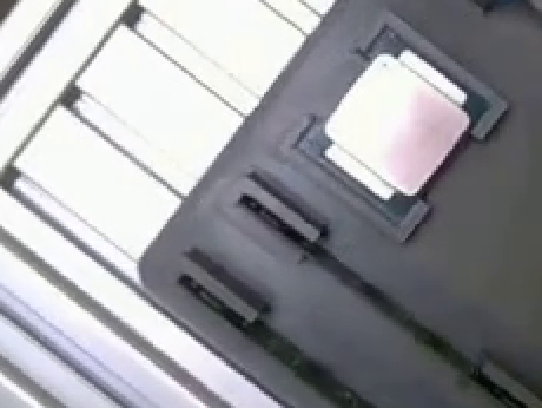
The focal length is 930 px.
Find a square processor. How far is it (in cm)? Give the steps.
Location: (401, 121)
Edge pixels: (352, 85), (449, 156)
Apparent span = sqrt((449 - 352)^2 + (156 - 85)^2) = 120 px
Physical span ≈ 4.3 cm
Depth = focal length * physical span / apparent span = 930 * 4.3 / 120 = 33.3 cm
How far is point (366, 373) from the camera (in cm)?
35.1
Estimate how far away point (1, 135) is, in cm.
36.1
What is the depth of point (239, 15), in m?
0.358
